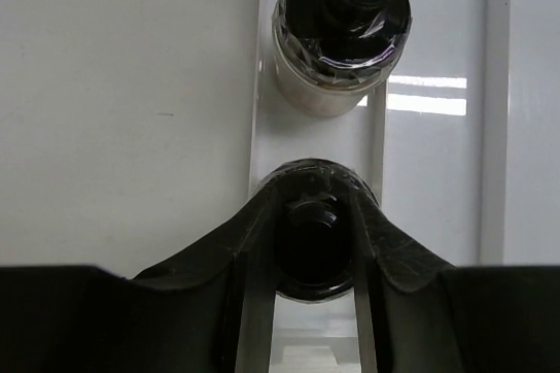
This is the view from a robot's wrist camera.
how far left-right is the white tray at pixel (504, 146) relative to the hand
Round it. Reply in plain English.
The side-to-side move that centers the gripper on the white tray at pixel (504, 146) is 12 cm right.
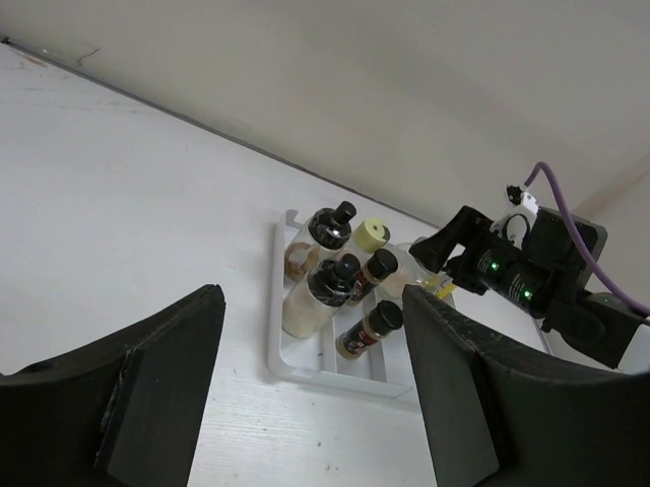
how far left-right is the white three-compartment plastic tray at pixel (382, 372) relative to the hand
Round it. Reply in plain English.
The side-to-side move that centers the gripper on the white three-compartment plastic tray at pixel (382, 372) is 8 cm right.
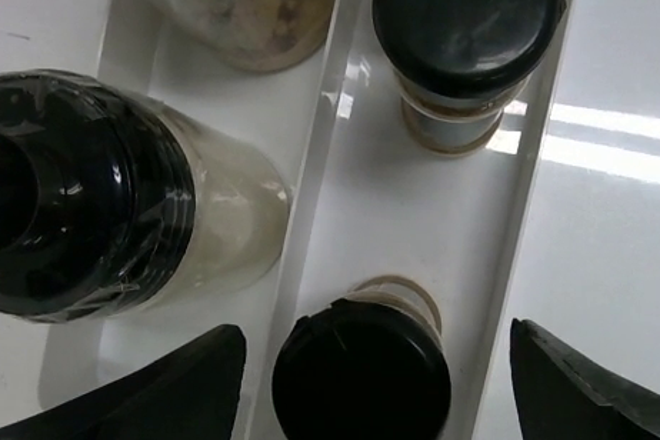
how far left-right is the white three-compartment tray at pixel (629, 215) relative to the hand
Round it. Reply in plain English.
The side-to-side move that centers the gripper on the white three-compartment tray at pixel (629, 215) is 10 cm right.
